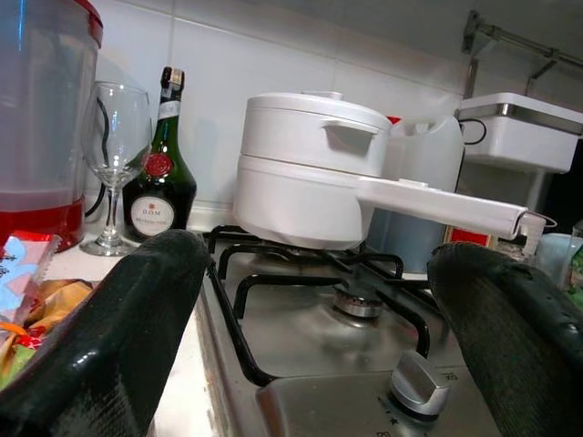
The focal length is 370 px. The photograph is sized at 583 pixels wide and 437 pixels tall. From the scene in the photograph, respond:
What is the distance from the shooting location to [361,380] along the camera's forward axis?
23.2cm

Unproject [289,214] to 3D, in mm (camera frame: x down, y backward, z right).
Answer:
(-1, -426, -4)

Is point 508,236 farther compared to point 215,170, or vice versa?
point 215,170

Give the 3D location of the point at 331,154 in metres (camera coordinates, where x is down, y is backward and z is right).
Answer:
(-0.069, -0.419, 0.044)

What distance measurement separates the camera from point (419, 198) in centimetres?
39.8

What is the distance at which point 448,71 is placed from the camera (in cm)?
77.4

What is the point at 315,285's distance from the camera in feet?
1.103

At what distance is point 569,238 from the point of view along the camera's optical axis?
0.595m

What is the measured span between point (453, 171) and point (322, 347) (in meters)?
0.410

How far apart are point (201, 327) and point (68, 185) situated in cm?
25.3

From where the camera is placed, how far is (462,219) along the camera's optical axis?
365mm

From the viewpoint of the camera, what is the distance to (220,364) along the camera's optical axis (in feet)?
0.783

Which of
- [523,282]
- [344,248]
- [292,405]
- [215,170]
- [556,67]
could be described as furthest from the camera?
[556,67]

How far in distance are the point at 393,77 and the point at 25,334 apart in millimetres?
744

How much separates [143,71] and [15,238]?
0.478 meters

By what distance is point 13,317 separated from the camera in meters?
0.139

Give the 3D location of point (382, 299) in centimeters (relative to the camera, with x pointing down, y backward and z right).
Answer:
(7.5, -32.8, 7.9)

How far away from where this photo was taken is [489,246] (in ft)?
1.807

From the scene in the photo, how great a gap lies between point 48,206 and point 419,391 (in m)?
0.396

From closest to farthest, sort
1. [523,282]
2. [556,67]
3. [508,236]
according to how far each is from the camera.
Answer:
[523,282]
[508,236]
[556,67]

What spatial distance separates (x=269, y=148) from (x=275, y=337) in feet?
0.763

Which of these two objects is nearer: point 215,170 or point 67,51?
point 67,51
